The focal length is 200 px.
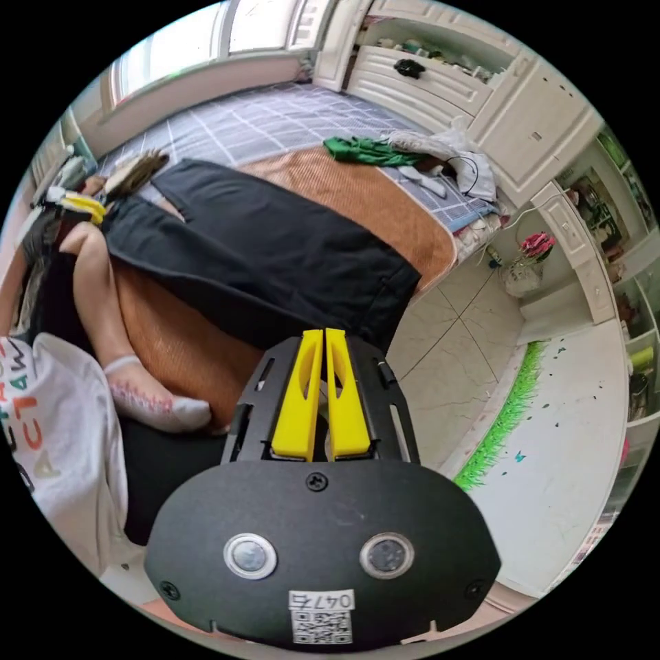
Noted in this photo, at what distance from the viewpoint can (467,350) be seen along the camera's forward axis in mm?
1542

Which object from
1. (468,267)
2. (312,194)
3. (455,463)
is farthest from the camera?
(468,267)

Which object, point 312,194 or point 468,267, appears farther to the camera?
point 468,267

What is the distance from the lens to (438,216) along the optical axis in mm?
803

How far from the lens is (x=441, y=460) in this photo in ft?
4.313

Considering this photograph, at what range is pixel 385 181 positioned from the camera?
78.3 centimetres

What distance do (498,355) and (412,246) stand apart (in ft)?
5.717

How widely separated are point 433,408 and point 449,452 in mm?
455

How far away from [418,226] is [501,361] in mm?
1796

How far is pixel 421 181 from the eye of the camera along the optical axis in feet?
2.731

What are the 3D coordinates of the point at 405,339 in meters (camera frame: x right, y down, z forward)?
(0.560, -0.001, 1.456)

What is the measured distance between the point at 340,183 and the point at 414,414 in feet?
5.034

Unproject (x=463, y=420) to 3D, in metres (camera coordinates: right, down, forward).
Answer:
(1.143, 0.708, 1.416)

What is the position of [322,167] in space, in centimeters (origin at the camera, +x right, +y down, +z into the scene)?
(-5.1, -83.6, 74.2)

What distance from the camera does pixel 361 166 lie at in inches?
30.47

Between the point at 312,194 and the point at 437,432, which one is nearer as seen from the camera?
the point at 312,194

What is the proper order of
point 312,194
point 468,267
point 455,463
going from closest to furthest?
1. point 312,194
2. point 455,463
3. point 468,267

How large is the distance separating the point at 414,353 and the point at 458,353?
0.468 meters

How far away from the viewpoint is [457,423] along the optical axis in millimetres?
1402

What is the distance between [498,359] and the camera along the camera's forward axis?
160.8 cm

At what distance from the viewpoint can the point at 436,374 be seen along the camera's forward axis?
4.753ft

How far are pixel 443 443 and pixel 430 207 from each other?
66.55 inches
